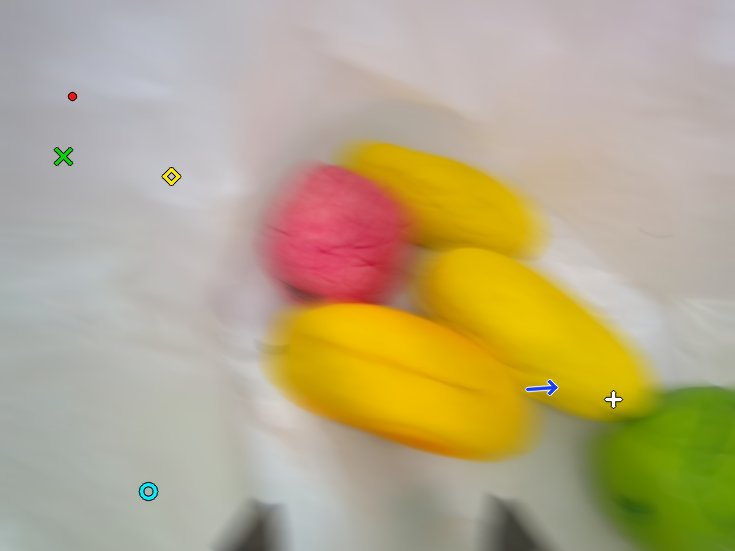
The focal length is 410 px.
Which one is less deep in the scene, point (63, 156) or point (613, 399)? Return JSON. {"estimate": "point (613, 399)"}
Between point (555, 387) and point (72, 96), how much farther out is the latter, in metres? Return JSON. {"estimate_m": 0.063}
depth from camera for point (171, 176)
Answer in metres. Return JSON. {"estimate_m": 0.243}
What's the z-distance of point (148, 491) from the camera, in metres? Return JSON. {"estimate_m": 0.171}
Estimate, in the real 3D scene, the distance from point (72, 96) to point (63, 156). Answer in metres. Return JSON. {"estimate_m": 0.044}
